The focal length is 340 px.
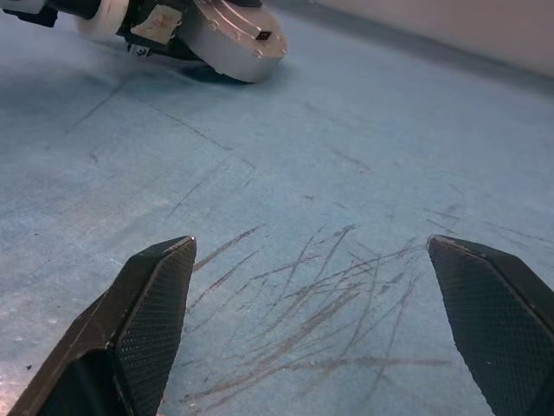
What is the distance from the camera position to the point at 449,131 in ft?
0.88

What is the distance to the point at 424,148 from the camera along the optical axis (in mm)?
239

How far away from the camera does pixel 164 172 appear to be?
174mm

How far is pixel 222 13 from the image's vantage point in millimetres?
233

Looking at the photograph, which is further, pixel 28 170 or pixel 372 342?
pixel 28 170

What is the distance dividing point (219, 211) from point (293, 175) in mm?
52

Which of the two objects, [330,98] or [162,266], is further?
[330,98]

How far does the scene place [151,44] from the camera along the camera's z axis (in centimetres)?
23.2

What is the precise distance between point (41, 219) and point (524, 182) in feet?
0.91

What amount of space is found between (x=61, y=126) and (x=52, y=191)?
5.9 cm

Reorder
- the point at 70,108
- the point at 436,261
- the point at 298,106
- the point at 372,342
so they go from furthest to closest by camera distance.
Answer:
1. the point at 298,106
2. the point at 70,108
3. the point at 372,342
4. the point at 436,261

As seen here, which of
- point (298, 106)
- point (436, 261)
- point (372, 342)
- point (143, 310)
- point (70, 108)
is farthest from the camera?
point (298, 106)

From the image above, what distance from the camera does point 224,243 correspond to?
144 millimetres

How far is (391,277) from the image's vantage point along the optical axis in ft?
0.47

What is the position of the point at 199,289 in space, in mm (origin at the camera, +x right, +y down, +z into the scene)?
(-26, 30, 126)

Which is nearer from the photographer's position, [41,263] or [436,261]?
[436,261]

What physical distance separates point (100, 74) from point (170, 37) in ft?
0.19

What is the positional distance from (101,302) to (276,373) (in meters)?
0.06

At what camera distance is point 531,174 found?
0.24m

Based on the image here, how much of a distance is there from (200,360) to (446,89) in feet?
1.18

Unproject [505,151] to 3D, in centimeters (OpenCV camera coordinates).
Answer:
(17.8, -4.3, 25.9)

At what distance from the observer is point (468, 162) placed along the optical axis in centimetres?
23.5

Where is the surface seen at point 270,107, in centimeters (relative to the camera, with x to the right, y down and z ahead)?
(-0.1, -7.4, 25.2)
